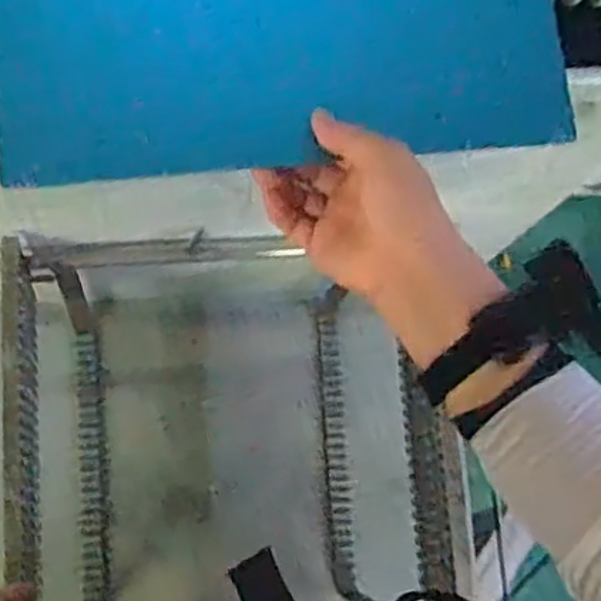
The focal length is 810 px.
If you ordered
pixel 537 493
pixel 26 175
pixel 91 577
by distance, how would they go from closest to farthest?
pixel 537 493 < pixel 26 175 < pixel 91 577

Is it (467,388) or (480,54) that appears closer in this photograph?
(467,388)

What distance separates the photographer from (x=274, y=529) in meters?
0.980

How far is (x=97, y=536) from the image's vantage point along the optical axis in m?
0.921

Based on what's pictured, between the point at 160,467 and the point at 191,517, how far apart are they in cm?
7.3

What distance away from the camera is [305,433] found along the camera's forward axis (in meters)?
1.002

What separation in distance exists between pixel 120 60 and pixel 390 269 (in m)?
0.250

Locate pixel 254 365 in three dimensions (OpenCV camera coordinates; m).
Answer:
(-0.059, 0.082, 1.019)

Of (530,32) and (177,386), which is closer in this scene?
(530,32)

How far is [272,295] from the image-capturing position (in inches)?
40.34

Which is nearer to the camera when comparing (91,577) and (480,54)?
(480,54)

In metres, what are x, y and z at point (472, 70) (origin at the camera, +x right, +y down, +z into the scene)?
(0.115, -0.156, 0.611)

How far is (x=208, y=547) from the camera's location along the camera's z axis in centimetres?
96.7

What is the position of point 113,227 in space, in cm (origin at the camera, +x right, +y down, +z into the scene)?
(-19.4, -7.5, 83.5)

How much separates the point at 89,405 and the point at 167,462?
120mm

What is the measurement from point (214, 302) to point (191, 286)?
3.5 centimetres

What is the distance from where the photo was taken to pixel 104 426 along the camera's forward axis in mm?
963

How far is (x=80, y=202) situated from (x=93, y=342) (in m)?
0.232

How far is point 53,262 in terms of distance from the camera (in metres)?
0.810

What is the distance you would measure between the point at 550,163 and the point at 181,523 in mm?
563

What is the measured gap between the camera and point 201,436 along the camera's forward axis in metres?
0.998

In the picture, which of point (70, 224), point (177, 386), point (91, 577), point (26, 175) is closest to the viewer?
point (26, 175)

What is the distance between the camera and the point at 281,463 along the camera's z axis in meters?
1.000
